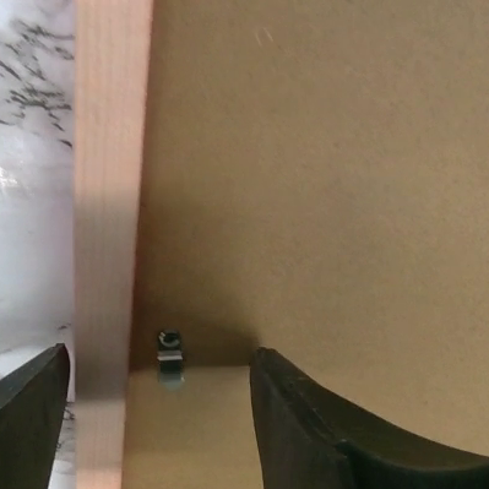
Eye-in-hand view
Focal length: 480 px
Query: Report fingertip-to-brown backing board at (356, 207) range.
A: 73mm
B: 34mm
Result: A
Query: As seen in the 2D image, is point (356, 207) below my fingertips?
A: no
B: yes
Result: A
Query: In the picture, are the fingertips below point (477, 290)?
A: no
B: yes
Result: B
